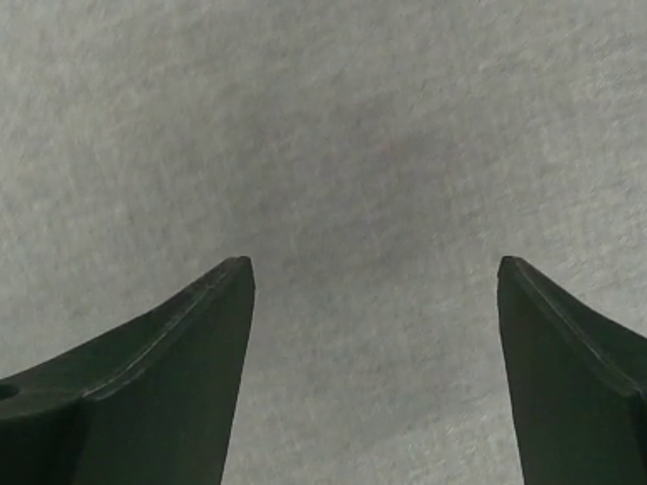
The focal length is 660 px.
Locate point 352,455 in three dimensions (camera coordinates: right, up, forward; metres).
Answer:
(0.010, -0.069, 0.220)

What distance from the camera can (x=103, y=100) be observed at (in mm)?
184

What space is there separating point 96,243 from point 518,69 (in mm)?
131

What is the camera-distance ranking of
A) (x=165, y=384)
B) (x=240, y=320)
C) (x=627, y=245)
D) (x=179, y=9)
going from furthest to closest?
(x=627, y=245) > (x=179, y=9) > (x=240, y=320) > (x=165, y=384)

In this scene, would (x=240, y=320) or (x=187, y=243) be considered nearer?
(x=240, y=320)

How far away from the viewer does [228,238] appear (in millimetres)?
197

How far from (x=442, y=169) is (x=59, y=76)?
0.359ft

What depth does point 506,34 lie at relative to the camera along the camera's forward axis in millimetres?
182

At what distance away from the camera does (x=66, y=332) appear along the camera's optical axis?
0.668 feet

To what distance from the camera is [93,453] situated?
7.3cm

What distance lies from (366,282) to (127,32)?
0.322 ft

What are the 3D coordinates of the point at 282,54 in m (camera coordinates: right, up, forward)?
(-0.011, 0.052, 0.182)

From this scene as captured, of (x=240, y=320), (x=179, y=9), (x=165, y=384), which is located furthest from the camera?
(x=179, y=9)

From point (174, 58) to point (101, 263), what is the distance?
0.063 meters

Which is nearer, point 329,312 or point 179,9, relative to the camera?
point 179,9

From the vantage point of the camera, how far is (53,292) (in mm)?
200

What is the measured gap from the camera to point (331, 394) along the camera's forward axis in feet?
0.699

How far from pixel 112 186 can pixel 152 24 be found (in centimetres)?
4.7

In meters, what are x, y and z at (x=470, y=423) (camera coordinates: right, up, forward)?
(0.049, -0.059, 0.219)

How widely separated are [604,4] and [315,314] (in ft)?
0.411

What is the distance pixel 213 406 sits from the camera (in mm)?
120

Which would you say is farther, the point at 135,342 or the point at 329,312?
the point at 329,312

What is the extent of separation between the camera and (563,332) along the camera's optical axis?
9.7cm
